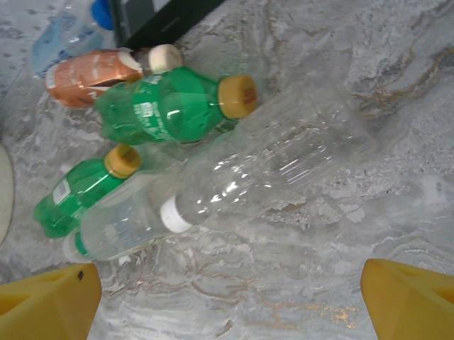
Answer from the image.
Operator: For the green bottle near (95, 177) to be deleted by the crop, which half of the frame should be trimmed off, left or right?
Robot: left
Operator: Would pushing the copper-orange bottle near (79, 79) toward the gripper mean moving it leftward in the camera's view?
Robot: no
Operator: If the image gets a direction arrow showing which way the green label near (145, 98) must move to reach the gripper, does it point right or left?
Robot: right
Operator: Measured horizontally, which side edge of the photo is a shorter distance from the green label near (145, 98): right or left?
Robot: left
